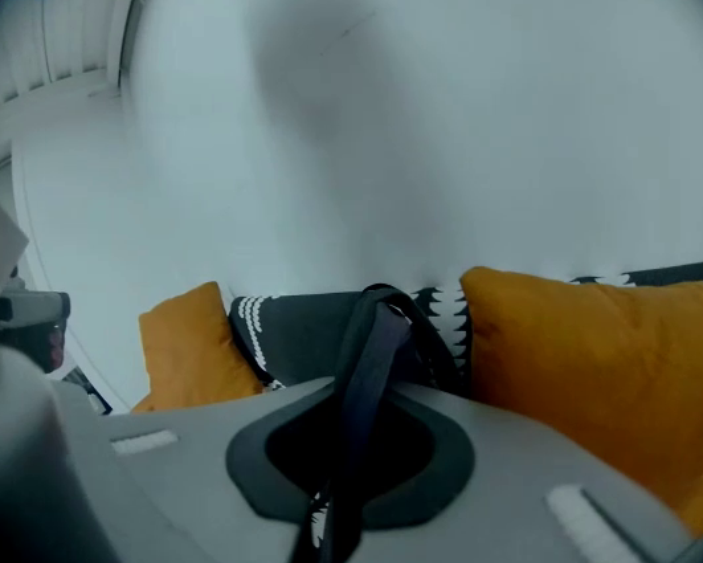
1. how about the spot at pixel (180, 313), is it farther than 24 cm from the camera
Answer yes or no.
Yes.
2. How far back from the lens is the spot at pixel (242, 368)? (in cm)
57.7 cm.
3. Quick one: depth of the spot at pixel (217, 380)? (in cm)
52.2 cm.
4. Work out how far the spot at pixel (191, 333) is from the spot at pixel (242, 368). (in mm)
210 mm.
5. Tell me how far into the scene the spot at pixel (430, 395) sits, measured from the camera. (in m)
0.082 m.
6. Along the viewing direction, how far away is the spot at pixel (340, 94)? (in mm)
225 mm.
